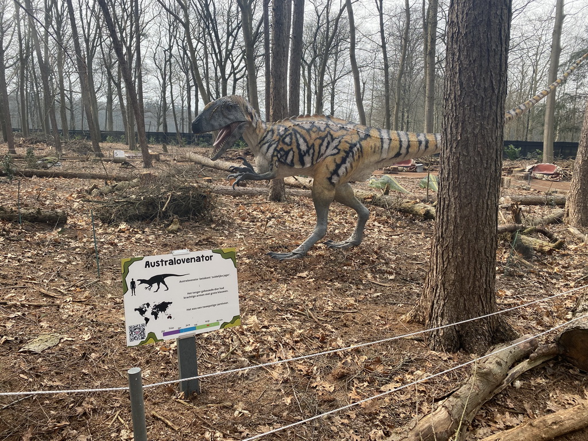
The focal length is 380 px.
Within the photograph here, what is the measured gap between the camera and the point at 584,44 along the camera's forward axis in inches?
917

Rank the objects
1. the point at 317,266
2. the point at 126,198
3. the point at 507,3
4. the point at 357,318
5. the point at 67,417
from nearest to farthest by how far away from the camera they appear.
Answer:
the point at 67,417
the point at 507,3
the point at 357,318
the point at 317,266
the point at 126,198

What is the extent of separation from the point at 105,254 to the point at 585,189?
869cm

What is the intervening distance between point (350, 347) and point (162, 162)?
47.3 feet

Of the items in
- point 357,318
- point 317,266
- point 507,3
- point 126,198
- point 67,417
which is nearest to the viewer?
point 67,417

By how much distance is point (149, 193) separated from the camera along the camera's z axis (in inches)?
273

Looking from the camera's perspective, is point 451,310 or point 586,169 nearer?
point 451,310

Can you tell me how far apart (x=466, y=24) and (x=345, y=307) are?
9.61 ft

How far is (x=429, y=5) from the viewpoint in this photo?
49.9ft

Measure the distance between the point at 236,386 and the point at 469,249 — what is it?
225 centimetres

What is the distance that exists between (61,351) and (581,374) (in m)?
4.24

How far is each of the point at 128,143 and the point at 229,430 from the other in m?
24.9

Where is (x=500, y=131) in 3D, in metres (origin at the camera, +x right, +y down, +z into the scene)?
(1.77, -0.77, 3.28)

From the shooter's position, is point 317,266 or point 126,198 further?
point 126,198

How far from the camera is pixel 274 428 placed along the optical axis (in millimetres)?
2514

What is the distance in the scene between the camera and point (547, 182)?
14.6 metres

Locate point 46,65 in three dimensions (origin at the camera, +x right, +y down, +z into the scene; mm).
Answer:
(-11421, -7176, 17672)

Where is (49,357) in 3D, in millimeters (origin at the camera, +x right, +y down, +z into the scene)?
(-1910, 1068, 2982)

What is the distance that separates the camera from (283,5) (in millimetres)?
8523

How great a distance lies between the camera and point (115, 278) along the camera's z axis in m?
4.56

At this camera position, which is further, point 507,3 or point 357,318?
point 357,318

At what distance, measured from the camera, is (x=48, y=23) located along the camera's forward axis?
1783 centimetres

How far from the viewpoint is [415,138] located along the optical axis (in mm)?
5609
